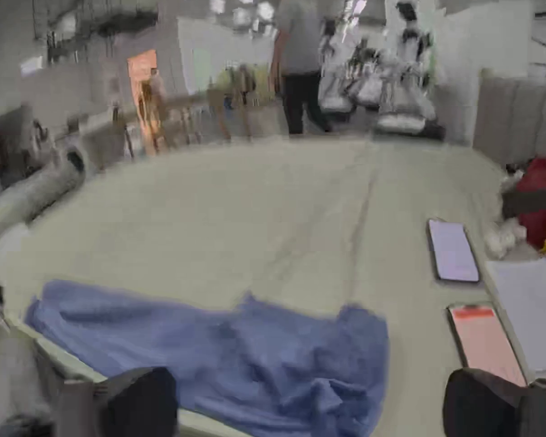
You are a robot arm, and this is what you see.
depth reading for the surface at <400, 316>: 0.29 meters
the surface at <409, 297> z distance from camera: 0.32 meters
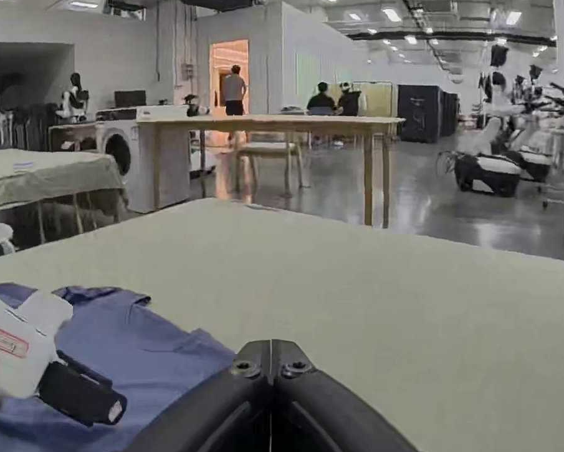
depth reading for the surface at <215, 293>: 0.66 meters
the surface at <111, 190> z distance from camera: 1.93 meters
